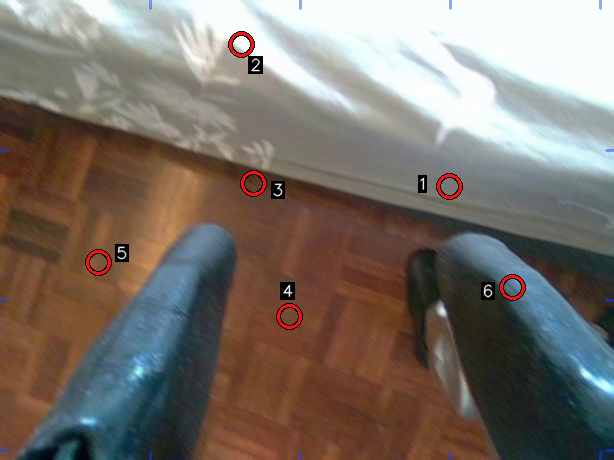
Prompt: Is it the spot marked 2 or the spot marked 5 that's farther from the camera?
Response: spot marked 5

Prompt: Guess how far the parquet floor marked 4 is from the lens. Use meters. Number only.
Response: 0.70

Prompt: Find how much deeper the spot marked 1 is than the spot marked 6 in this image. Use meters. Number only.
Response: 0.26

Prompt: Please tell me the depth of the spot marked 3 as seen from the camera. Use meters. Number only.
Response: 0.68

